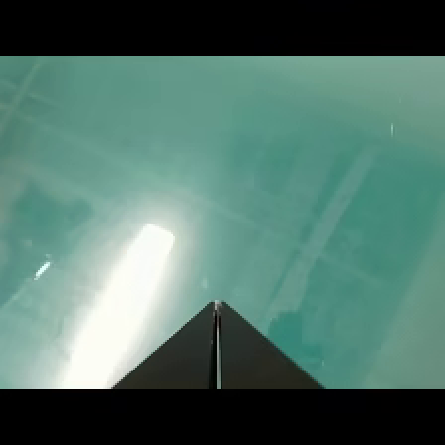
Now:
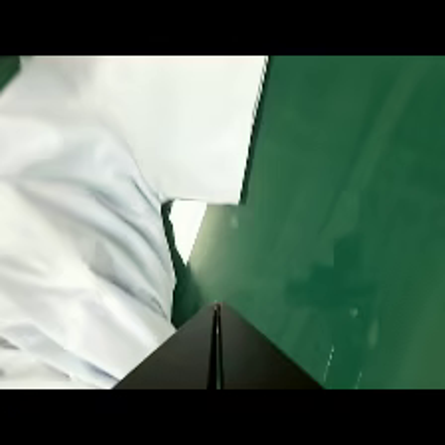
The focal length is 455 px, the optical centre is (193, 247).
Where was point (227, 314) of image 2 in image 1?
on the gripper
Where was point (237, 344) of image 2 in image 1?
on the gripper
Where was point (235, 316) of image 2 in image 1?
on the gripper
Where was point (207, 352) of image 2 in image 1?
on the gripper
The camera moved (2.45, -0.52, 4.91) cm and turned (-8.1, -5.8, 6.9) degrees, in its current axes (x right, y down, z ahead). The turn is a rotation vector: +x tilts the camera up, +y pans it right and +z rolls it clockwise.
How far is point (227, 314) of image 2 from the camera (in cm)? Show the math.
Match in image 1: it moves with the camera, so can't triangulate
Depth ≈ 15.8 cm
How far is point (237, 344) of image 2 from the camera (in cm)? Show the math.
Match in image 1: it moves with the camera, so can't triangulate
Depth ≈ 13.4 cm
